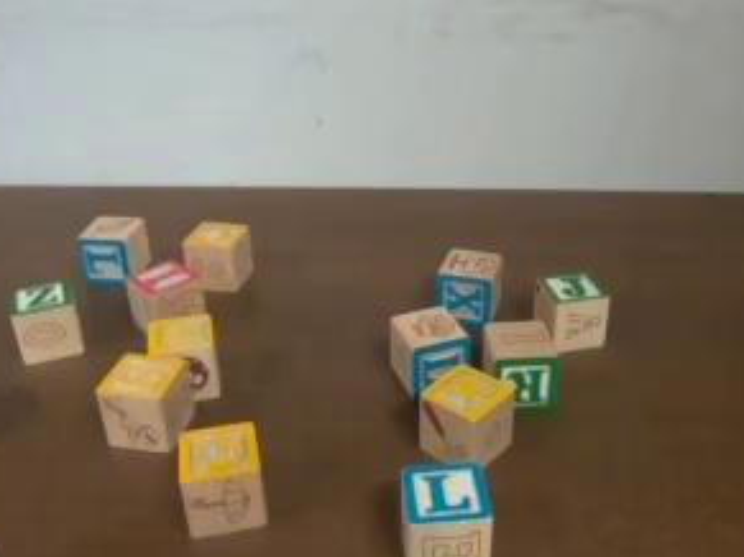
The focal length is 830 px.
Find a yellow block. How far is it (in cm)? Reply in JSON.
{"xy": [218, 445], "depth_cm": 33.2}
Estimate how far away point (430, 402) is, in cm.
36.1
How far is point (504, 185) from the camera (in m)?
0.632
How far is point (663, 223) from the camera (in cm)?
58.4
